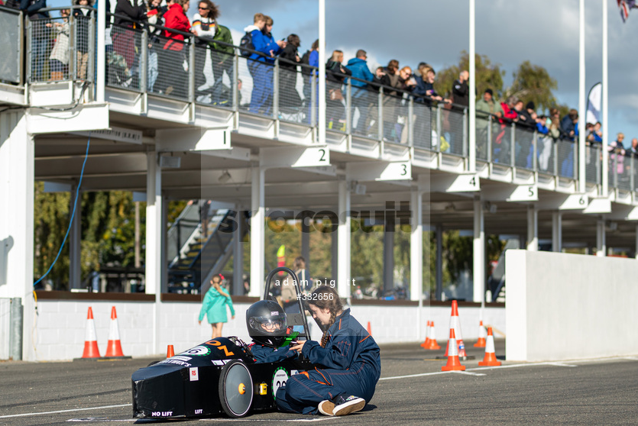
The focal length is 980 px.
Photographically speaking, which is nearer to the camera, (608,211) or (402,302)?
(402,302)

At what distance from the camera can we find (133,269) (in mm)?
35959

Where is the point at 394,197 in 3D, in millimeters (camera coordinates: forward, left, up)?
(29873, -2316, 479)

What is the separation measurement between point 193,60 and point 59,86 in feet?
9.30

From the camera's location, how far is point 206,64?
19722 mm

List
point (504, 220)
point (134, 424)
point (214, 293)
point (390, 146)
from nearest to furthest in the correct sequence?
point (134, 424), point (214, 293), point (390, 146), point (504, 220)

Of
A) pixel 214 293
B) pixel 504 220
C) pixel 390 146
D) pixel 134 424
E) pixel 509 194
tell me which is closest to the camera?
pixel 134 424

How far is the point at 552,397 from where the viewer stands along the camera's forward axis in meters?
11.1

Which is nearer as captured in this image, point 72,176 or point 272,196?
point 72,176

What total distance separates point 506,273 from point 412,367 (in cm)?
263

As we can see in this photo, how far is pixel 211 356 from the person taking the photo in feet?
29.6

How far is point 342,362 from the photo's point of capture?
921 centimetres

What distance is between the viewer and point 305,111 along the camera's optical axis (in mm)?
22442

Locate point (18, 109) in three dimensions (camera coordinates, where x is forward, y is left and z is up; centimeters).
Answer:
(1836, 565, 195)

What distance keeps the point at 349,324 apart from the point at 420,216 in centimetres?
2020

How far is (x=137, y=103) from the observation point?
60.6ft

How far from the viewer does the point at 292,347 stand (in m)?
9.57

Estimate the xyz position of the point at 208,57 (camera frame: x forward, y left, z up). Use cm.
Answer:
(1971, 224, 314)

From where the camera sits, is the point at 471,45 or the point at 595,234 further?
the point at 595,234

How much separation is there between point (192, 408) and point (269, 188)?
73.7ft

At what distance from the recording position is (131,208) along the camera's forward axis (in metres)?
43.6

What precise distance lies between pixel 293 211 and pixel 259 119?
56.8 feet

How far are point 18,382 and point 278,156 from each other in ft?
34.7
